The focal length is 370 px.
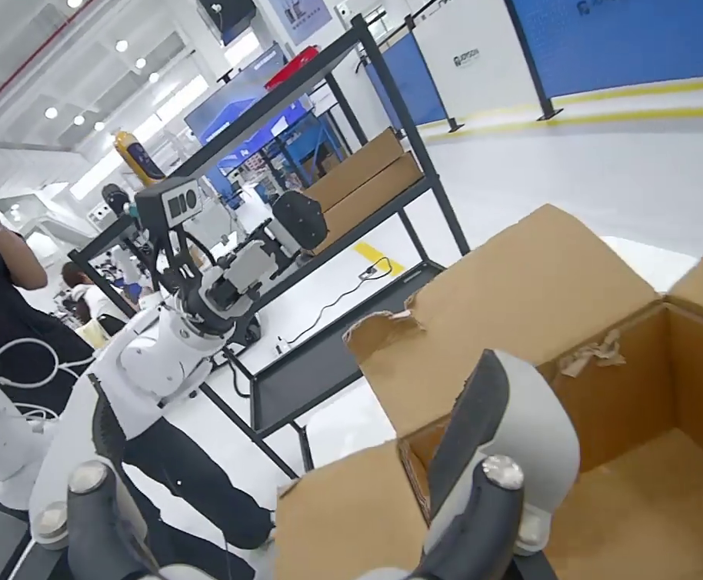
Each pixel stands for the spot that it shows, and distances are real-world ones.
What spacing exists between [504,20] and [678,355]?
9.721 feet

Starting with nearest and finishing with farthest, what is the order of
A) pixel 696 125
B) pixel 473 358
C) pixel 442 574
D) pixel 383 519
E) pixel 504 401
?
pixel 442 574
pixel 504 401
pixel 383 519
pixel 473 358
pixel 696 125

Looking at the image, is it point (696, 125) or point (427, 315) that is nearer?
point (427, 315)

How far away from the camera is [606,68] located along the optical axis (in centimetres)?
236.0

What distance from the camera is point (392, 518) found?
25.5cm

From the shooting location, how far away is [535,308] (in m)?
0.337

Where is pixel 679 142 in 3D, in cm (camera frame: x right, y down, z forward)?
(147.4, -66.0, 184.9)

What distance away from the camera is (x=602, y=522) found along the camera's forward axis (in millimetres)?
334

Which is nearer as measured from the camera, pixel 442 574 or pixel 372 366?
pixel 442 574

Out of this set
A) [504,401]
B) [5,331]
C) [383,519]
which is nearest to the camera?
[504,401]

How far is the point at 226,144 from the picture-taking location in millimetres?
759

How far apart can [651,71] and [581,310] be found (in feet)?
8.559

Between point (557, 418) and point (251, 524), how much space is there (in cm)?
122.3

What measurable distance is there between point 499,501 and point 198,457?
1.058m

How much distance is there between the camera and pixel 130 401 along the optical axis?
400 mm

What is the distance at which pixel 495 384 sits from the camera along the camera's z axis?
0.304ft

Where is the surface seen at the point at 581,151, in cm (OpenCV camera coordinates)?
(125.6, -74.9, 225.9)

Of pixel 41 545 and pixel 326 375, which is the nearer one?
pixel 41 545

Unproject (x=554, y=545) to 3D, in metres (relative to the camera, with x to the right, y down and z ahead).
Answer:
(0.186, 0.233, 0.336)

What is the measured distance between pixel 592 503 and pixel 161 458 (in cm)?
90.5

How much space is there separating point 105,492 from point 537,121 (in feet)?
10.894

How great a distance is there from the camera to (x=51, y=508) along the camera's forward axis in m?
0.069

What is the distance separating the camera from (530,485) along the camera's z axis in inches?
3.20
